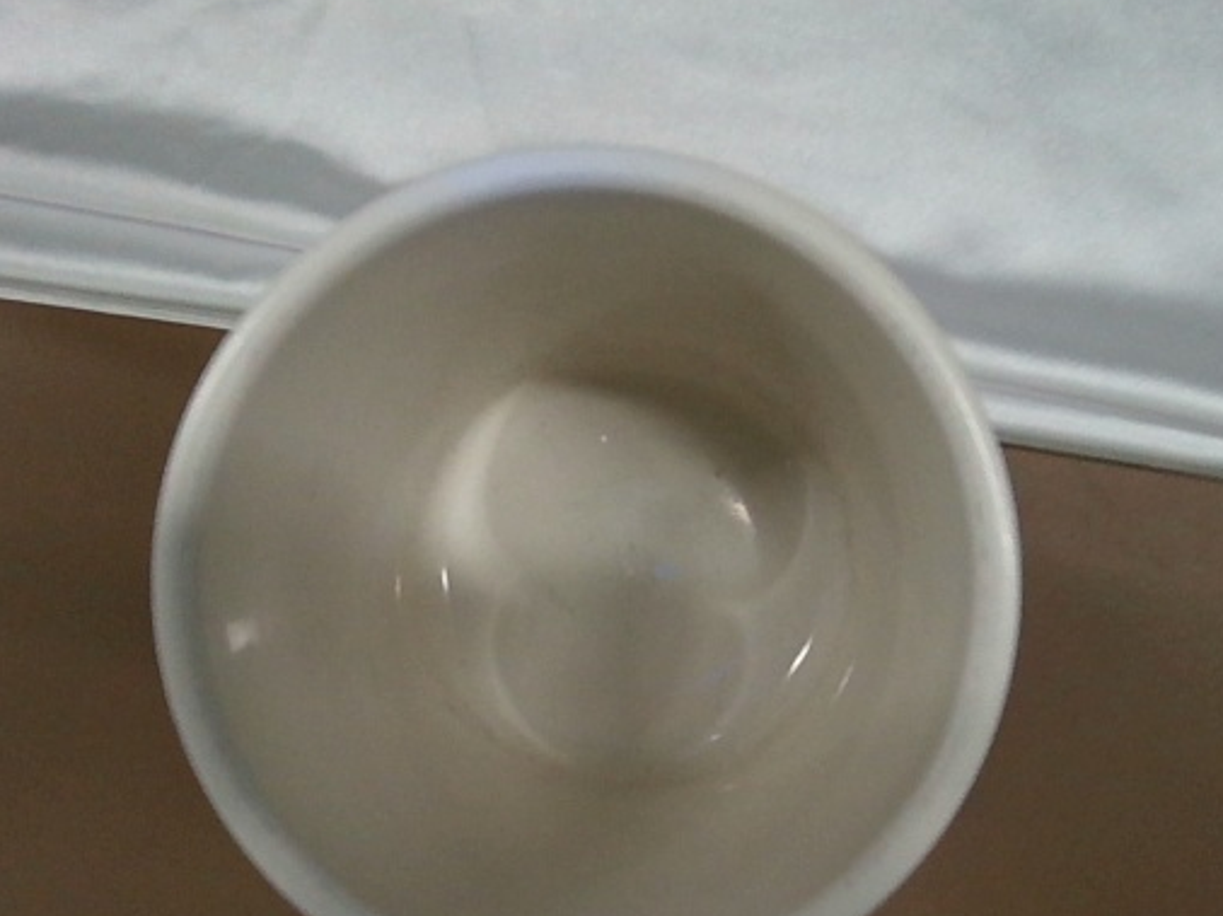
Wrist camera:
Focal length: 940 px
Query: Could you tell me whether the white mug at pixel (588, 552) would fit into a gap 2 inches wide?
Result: nope
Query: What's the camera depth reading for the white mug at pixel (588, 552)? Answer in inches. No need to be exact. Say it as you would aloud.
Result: seven inches
